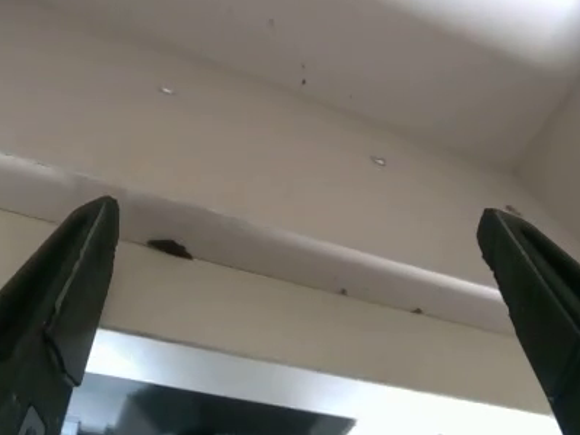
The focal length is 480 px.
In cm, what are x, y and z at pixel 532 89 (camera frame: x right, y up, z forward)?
(13.2, 7.0, 26.7)

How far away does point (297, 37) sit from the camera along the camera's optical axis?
24.5cm

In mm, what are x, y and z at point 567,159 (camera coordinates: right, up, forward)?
(142, 30, 251)

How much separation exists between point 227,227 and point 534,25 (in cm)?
20.6

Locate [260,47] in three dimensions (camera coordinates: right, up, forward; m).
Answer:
(-0.015, 0.087, 0.245)

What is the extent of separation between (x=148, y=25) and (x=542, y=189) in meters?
0.222

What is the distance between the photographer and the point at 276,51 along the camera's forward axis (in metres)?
0.247

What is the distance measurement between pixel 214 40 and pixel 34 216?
0.467 ft

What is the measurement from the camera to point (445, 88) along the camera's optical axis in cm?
26.5

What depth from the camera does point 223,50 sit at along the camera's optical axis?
24.4 cm

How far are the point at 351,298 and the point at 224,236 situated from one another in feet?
0.154

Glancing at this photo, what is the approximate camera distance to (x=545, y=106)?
270 mm

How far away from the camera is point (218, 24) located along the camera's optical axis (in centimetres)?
23.8

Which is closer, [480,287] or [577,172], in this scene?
[480,287]

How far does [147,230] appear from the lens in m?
0.138

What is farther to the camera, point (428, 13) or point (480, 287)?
point (428, 13)

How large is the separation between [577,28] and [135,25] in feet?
0.728

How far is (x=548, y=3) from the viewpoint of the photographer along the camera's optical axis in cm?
24.5

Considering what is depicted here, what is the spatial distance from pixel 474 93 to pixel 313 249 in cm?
17.2

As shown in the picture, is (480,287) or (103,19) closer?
(480,287)

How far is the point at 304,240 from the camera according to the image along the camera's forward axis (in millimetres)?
145
